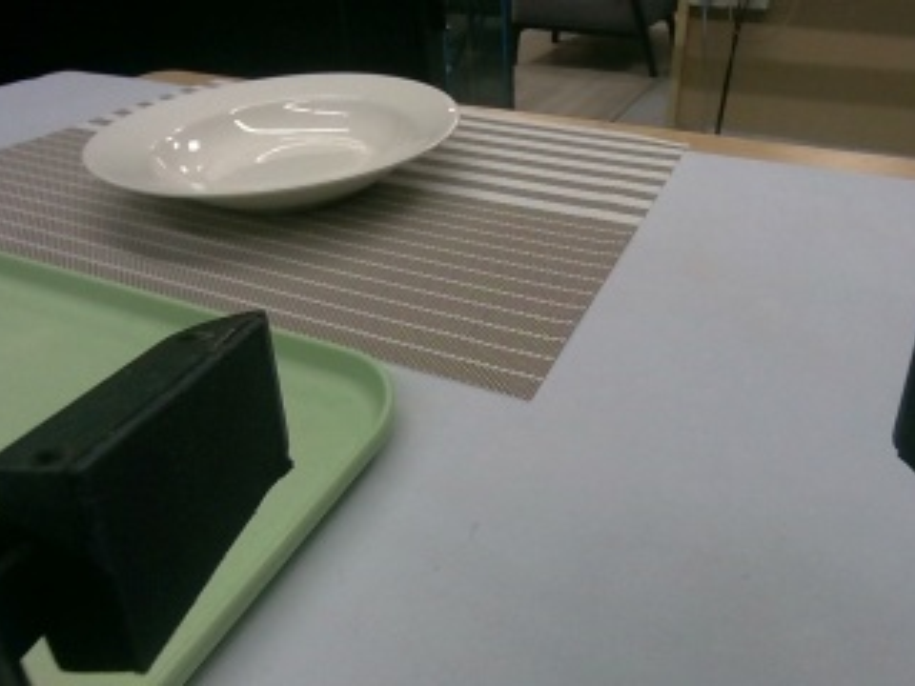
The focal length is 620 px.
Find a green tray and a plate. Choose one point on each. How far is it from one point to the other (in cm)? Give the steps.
Green tray: pixel (44, 330), depth ≈ 26.2 cm
Plate: pixel (281, 141), depth ≈ 42.6 cm
Difference in the image plane ≈ 13.7 cm
Depth difference = 42.6 − 26.2 = 16.4 cm
Total distance = √(difference in the image plane² + depth difference²) = √(13.7² + 16.4²) = 21.4 cm
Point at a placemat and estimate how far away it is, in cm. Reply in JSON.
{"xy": [441, 272], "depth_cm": 30.5}
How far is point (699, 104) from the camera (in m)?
1.475
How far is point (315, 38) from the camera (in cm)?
133.6
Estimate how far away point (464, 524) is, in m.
0.190
